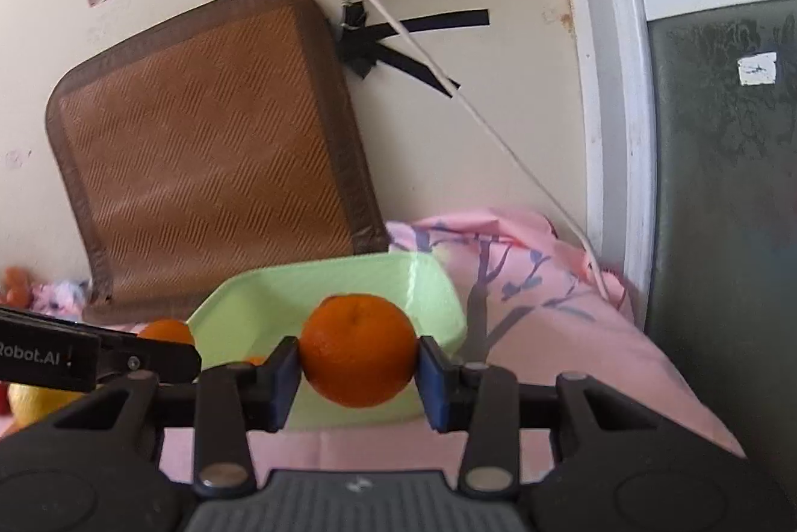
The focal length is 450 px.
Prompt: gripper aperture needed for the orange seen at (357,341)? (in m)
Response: I'd put it at 0.036 metres.

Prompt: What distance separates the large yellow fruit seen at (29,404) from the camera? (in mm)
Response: Depth: 216 millimetres.

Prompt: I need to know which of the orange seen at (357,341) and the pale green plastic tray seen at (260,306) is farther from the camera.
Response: The pale green plastic tray, by depth.

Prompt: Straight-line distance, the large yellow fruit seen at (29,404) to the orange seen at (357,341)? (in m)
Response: Roughly 0.238 metres in a straight line.

